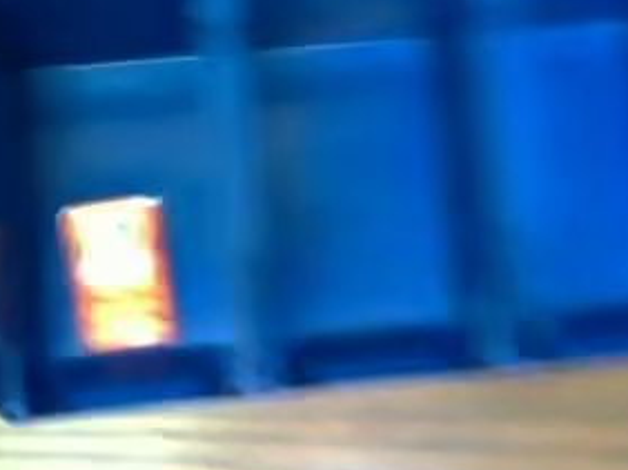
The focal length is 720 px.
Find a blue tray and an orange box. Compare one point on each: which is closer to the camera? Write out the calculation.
Blue tray: pixel (422, 136), depth ≈ 33.8 cm
Orange box: pixel (114, 230), depth ≈ 30.6 cm
Compare the depths: 30.6 < 33.8
Closer: orange box
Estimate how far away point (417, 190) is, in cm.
33.6
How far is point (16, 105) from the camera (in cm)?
32.3
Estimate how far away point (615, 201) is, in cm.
33.6
